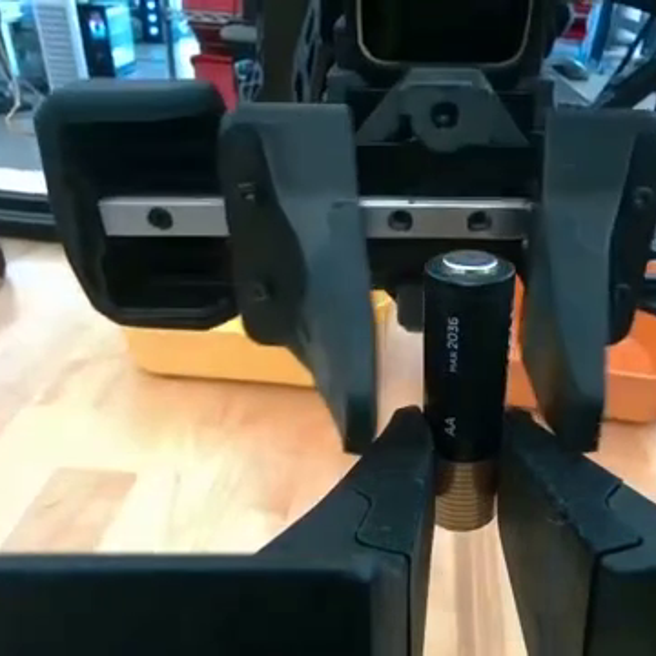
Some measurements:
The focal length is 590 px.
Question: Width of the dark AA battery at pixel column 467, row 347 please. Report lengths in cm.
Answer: 1.4 centimeters

